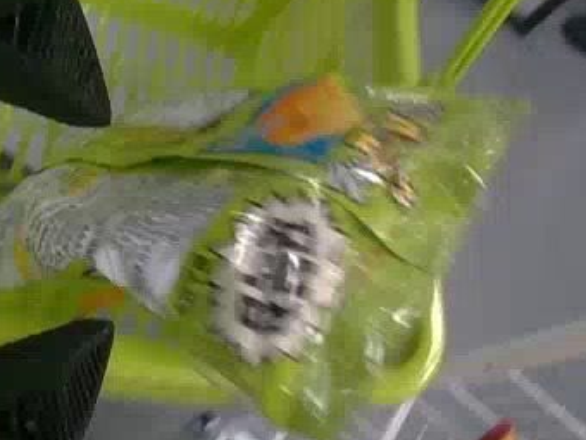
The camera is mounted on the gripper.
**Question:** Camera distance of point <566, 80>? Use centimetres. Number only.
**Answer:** 180.4

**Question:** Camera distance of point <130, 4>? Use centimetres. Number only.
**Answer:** 45.3

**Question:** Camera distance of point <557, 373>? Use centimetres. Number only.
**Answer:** 148.2

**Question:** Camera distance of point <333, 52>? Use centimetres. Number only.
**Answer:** 36.3

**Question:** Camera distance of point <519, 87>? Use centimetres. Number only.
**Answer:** 173.0

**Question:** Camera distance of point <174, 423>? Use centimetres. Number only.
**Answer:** 113.1

